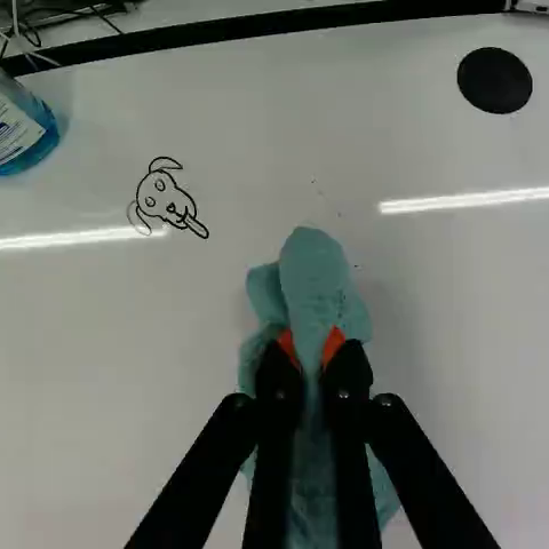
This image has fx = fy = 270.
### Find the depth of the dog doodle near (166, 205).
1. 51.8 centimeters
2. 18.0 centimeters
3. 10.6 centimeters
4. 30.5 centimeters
4. 30.5 centimeters

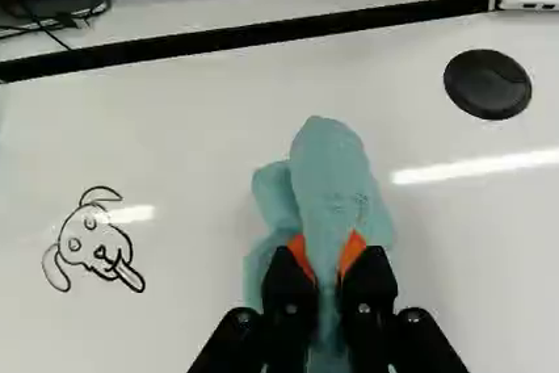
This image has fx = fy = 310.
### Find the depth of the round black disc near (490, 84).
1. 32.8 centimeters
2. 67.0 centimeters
1. 32.8 centimeters

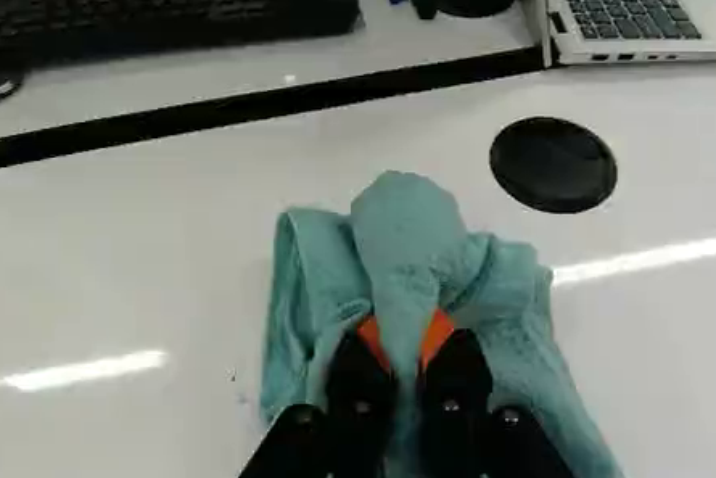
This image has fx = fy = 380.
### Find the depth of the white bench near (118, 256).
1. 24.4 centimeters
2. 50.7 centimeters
1. 24.4 centimeters

